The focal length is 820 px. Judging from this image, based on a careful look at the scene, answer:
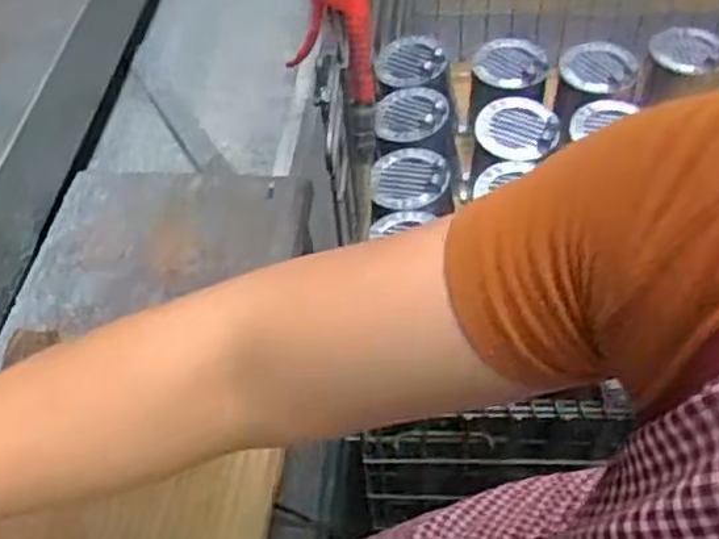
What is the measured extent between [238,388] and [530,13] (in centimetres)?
139.1

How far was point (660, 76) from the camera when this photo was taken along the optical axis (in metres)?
0.876

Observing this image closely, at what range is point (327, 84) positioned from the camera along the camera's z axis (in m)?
0.572

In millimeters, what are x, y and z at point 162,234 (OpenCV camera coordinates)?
(-149, -26, 623)

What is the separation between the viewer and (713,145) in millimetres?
261

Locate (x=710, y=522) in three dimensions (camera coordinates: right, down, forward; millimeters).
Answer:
(109, 79, 256)

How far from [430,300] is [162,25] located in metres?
0.664

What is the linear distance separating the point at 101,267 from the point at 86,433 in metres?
0.278

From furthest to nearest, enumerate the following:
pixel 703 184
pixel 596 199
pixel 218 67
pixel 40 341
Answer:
pixel 218 67
pixel 40 341
pixel 596 199
pixel 703 184

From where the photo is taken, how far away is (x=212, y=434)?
0.361m

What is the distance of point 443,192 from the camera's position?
0.812 m

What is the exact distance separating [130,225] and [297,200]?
5.20 inches

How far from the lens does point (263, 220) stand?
0.620 metres

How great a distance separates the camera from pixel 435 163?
32.56 inches

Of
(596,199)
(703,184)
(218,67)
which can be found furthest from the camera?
(218,67)

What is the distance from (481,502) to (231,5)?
584 mm

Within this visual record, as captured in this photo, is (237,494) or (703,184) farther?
(237,494)

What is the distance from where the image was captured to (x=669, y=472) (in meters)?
0.279

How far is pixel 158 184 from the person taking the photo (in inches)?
26.13

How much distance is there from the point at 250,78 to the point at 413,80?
202 millimetres

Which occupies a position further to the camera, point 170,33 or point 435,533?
point 170,33

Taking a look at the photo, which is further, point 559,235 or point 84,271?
point 84,271

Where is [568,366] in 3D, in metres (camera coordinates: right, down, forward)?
(0.076, 0.035, 0.300)
